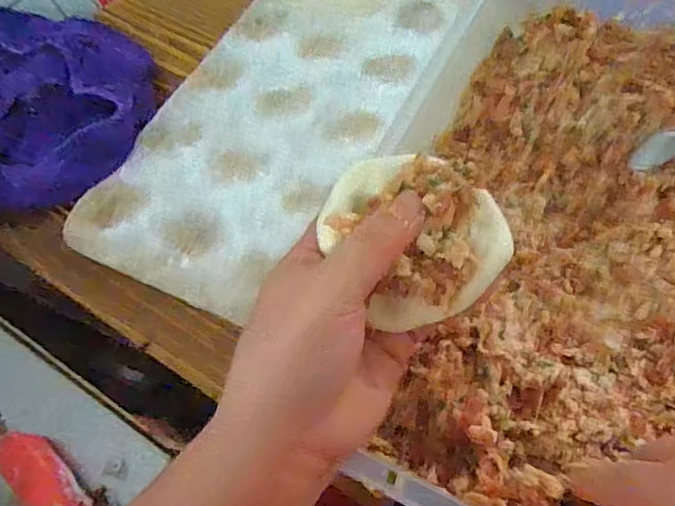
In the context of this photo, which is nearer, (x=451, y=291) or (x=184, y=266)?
(x=451, y=291)

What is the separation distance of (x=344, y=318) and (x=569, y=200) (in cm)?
22.5

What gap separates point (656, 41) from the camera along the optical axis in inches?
13.76

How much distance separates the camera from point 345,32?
52.9 centimetres

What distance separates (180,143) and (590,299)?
0.38m

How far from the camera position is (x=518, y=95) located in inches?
14.41

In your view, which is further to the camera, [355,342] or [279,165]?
[279,165]

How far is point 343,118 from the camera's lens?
49.7cm

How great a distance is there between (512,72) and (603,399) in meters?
0.24

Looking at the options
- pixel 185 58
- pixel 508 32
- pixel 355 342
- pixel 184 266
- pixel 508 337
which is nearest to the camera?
pixel 355 342

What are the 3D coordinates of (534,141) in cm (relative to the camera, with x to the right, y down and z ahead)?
(14.0, -7.9, 35.4)

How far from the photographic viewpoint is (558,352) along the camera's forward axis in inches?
11.02

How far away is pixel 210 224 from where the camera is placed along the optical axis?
1.543 feet

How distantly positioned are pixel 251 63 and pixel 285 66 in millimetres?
35

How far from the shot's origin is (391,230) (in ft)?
0.67

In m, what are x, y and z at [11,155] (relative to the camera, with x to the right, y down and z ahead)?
(-0.268, -0.082, 0.502)

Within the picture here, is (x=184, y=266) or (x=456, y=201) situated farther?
(x=184, y=266)

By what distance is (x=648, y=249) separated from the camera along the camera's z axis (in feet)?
1.02

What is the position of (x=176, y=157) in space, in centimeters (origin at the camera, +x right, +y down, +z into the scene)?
(-13.7, -8.4, 49.9)

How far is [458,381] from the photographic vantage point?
0.26 metres

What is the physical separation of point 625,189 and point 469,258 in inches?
7.46

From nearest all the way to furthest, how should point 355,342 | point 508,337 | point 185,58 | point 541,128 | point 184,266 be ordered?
1. point 355,342
2. point 508,337
3. point 541,128
4. point 184,266
5. point 185,58
